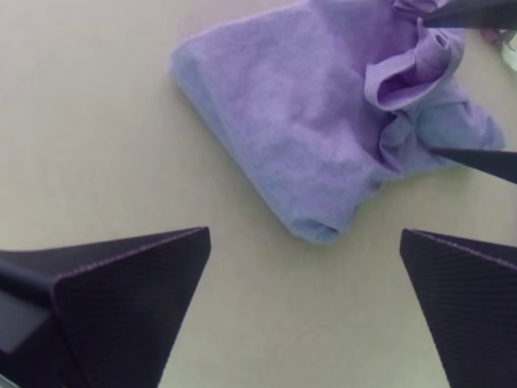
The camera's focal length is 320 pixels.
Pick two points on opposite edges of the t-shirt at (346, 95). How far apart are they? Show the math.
Real span ≈ 14.4 cm
Edge pixels: (295, 2), (392, 180)
Span in pixels = √((392 − 295)² + (180 − 2)²) = 203 px
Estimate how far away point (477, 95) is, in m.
0.42
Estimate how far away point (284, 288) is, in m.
0.22
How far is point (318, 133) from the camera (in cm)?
20.3
